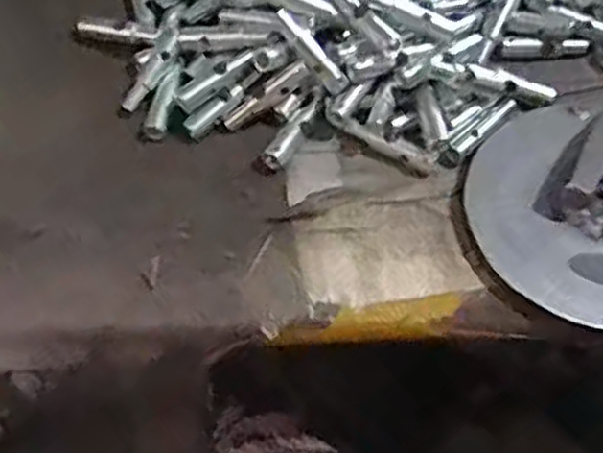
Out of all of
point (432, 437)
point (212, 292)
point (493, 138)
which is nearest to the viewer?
point (212, 292)

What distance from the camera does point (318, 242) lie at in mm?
372

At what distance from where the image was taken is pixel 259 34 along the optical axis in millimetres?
395

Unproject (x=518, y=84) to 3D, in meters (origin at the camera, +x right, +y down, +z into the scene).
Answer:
(0.117, -0.076, 0.414)

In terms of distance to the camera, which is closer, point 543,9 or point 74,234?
point 74,234

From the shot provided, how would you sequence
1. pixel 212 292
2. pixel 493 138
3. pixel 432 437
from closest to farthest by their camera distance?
pixel 212 292
pixel 493 138
pixel 432 437

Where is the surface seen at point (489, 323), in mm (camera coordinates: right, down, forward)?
(89, 46, 361)

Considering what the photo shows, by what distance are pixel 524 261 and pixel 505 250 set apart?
0.40 inches

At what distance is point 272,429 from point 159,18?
10.01 inches

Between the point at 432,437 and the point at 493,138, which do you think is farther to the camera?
the point at 432,437

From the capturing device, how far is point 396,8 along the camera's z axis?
1.291 ft

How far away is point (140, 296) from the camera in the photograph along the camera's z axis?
355mm

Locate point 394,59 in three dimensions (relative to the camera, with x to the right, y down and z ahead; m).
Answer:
(0.047, -0.085, 0.391)

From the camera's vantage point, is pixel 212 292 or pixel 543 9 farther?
pixel 543 9

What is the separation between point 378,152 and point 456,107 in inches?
1.85

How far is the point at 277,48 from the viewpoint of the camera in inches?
15.40

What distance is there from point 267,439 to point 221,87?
0.22m

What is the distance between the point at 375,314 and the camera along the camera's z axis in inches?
14.06

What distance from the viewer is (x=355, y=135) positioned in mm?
402

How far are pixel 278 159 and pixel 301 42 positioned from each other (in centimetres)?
6.1

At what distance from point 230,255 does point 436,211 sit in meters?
0.11

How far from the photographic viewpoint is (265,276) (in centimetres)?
36.3

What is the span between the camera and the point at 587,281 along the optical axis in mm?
362
